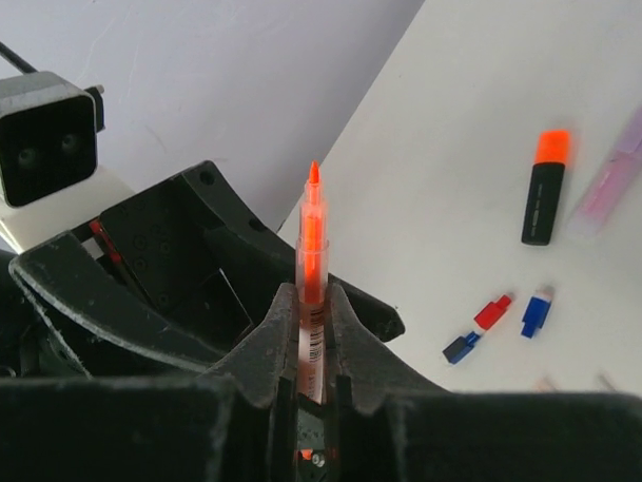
[INFO] range offset the spot at pixel (390, 98) behind the spot at pixel (629, 96): 0.24m
[INFO] range to the spot at pixel (629, 268): 0.33m
[INFO] the spot at pixel (309, 42) depth estimate: 0.66m
[INFO] the spot at pixel (341, 141) range from camera: 0.67m
